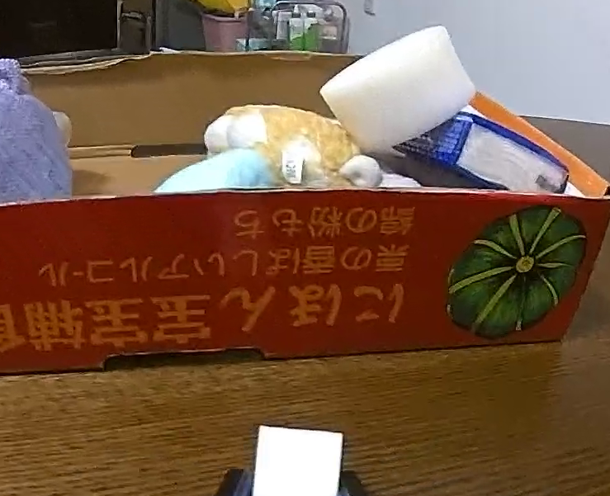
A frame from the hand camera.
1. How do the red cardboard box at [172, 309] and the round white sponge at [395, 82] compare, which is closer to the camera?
the red cardboard box
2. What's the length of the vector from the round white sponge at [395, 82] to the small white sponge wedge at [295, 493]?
0.165 m
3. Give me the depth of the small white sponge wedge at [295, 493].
0.132 m
